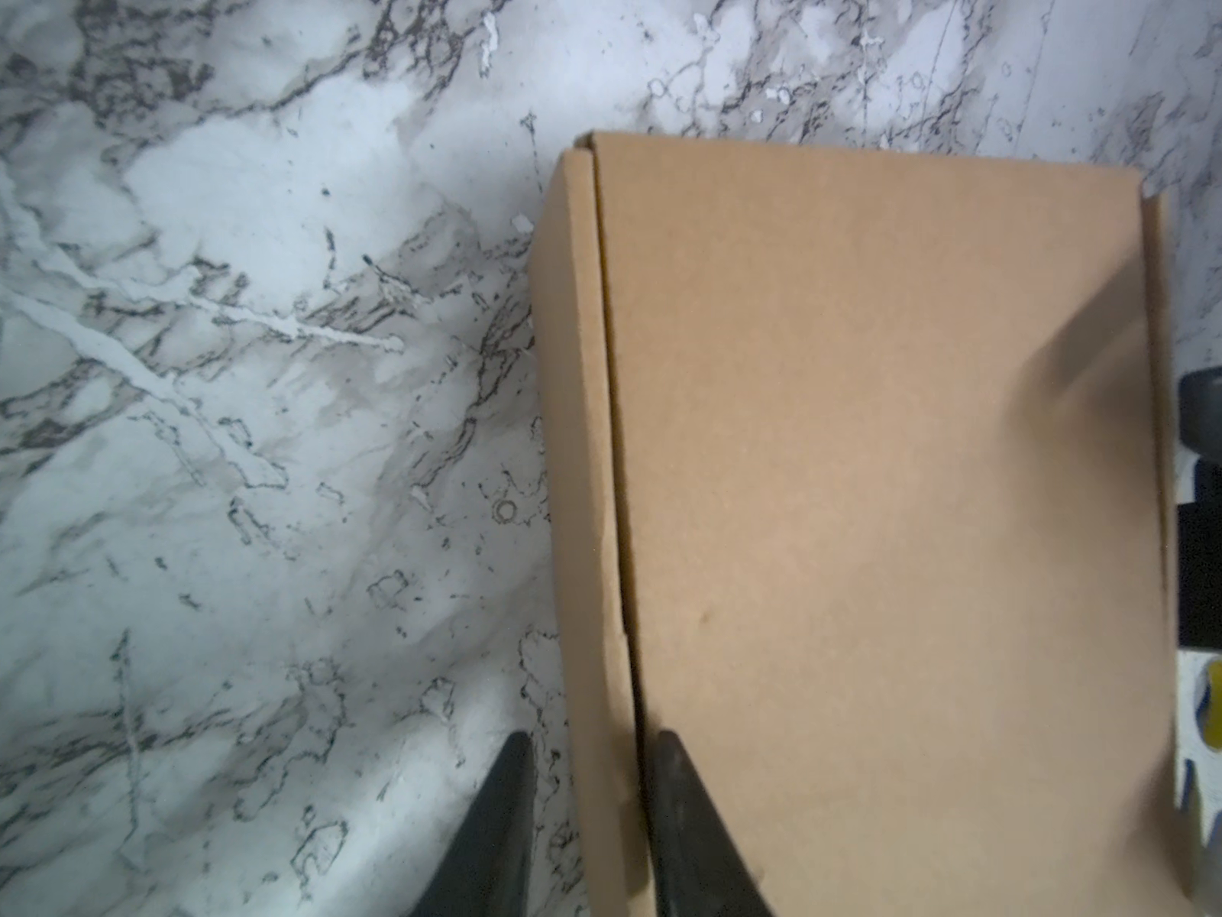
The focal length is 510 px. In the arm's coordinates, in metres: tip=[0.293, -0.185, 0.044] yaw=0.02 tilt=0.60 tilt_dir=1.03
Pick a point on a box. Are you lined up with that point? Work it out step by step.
Box: at (851, 348)
Going straight down, the gripper lands at: (524, 682)
Gap right in the picture ~ 0.060 m
Gap up in the picture ~ 0.076 m
Picture right, in the arm's axes = (cos(yaw), sin(yaw)) = (cos(0.02), sin(0.02)) = (1.000, 0.020)
Picture up, in the arm's axes = (-sin(yaw), cos(yaw)) = (-0.020, 1.000)
Move = gap right * picture right + gap up * picture up = 0.060 * (1.000, 0.020) + 0.076 * (-0.020, 1.000) = (0.058, 0.077) m
Goal = tip + move = (0.293, -0.185) + (0.058, 0.077) = (0.351, -0.108) m
Length of the move = sqrt(0.058**2 + 0.077**2) = 0.096 m
Lined up (within 0.02 m)? 0.096 >= 0.02, so no
